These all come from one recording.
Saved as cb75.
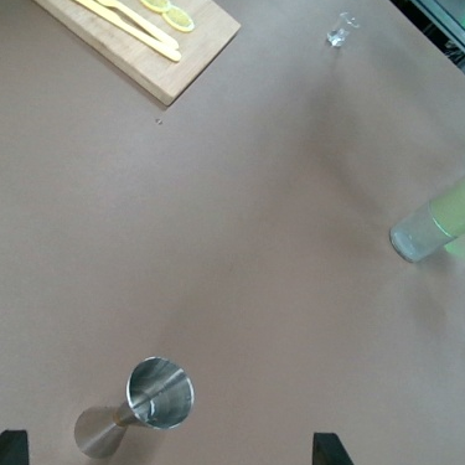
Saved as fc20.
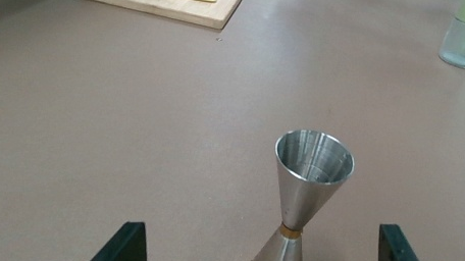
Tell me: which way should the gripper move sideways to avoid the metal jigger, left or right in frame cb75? right
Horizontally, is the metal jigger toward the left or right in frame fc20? right
